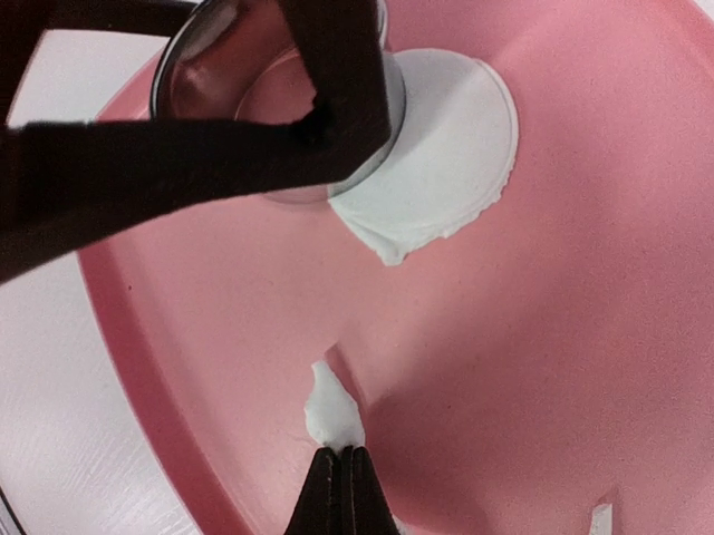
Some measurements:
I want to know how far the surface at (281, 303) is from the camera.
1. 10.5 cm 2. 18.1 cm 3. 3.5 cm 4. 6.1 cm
1. 10.5 cm
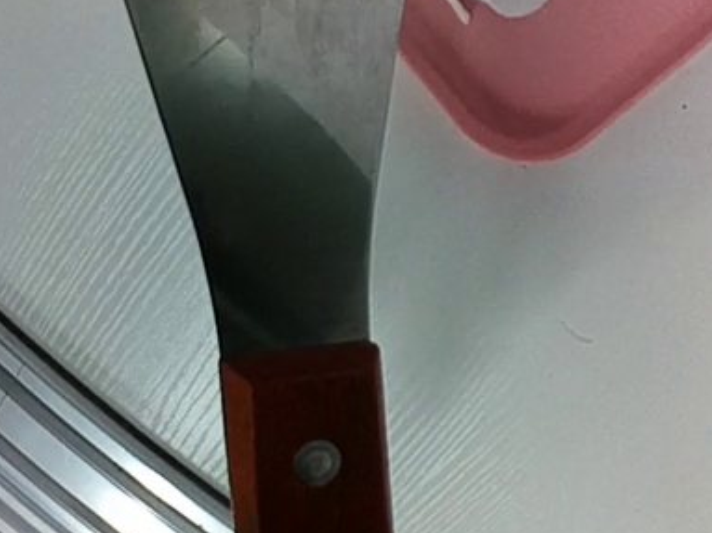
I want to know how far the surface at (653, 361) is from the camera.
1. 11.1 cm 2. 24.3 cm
2. 24.3 cm
